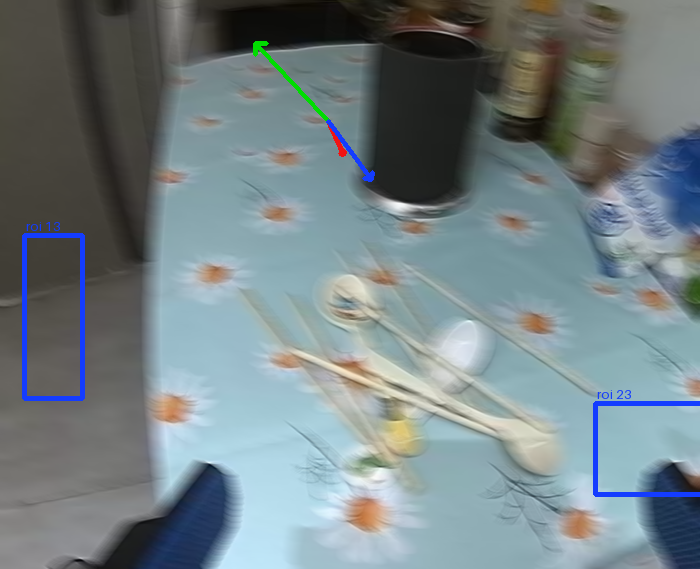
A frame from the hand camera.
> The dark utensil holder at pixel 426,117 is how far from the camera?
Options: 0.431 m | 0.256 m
0.431 m
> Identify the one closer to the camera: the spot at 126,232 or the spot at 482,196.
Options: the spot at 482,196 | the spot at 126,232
the spot at 482,196
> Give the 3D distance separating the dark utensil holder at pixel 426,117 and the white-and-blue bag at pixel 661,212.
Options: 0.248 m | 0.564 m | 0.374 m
0.248 m
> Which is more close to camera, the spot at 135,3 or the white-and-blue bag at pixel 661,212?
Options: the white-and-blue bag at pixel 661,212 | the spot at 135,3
the white-and-blue bag at pixel 661,212
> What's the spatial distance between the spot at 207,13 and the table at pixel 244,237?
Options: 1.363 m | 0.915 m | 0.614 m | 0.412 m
0.915 m
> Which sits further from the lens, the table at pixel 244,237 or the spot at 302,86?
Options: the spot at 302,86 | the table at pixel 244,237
the spot at 302,86
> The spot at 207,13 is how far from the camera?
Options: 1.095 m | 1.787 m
1.095 m
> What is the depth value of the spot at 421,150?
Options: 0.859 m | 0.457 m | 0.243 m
0.457 m
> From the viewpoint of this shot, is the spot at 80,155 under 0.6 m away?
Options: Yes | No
No
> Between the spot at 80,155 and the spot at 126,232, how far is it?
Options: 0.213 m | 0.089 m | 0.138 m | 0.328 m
0.328 m
